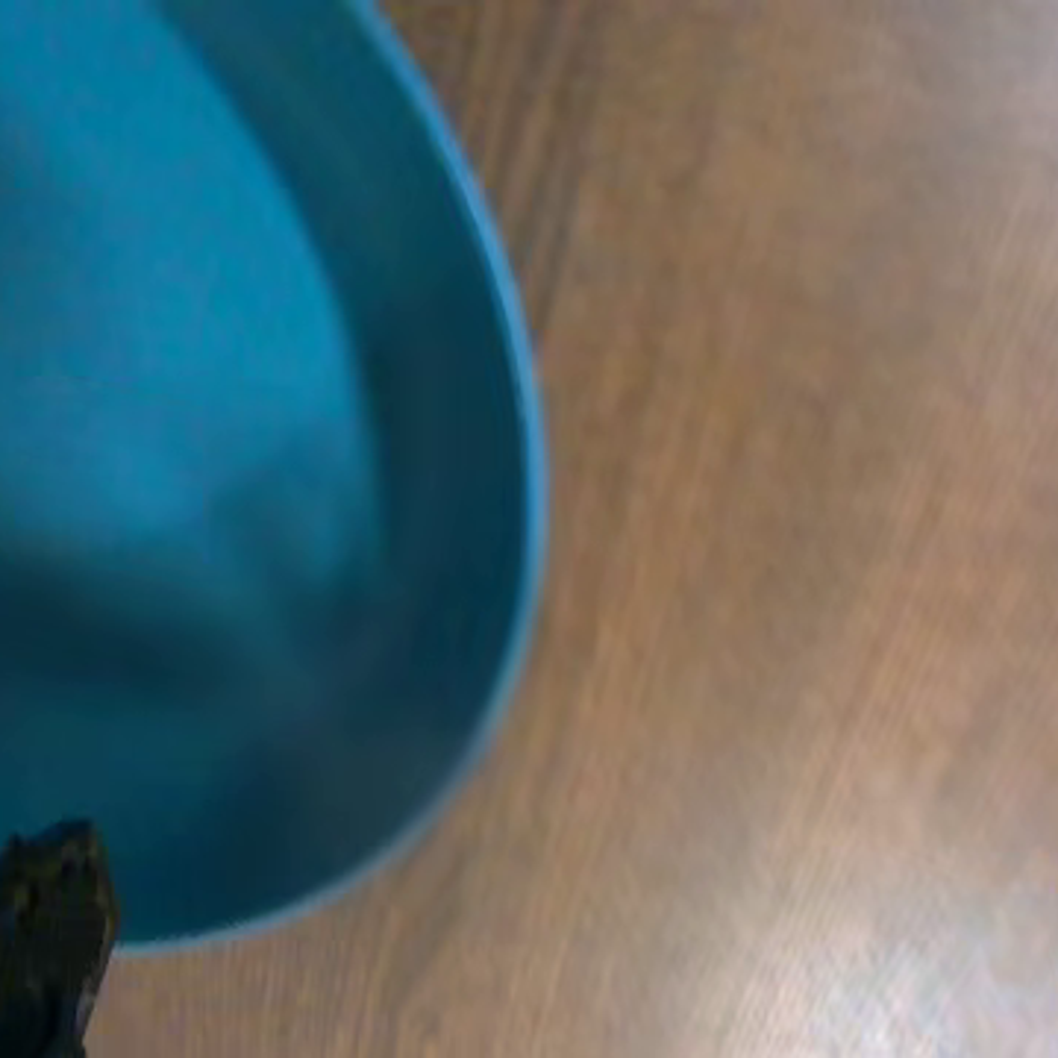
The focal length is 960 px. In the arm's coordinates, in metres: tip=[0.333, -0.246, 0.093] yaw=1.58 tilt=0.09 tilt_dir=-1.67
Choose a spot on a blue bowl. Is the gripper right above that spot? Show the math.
Blue bowl: pixel (92, 474)
Where the gripper would land: (621, 497)
Gap right in the image ≈ -0.107 m
Gap up in the image ≈ 0.001 m
Image right, in the arm's axes = (cos(yaw), sin(yaw)) = (cos(1.58), sin(1.58)) = (-0.009, 1.000)
Image up, in the arm's axes = (-sin(yaw), cos(yaw)) = (-1.000, -0.009)
Move = gap right * image right + gap up * image up = -0.107 * (-0.009, 1.000) + 0.001 * (-1.000, -0.009) = (0.000, -0.107) m
Target = tip + move = (0.333, -0.246) + (0.000, -0.107) = (0.333, -0.353) m
Length of the move = sqrt(0.000^2 + (-0.107)^2) = 0.107 m
Lined up (within 0.02 m)? 0.107 >= 0.02, so no
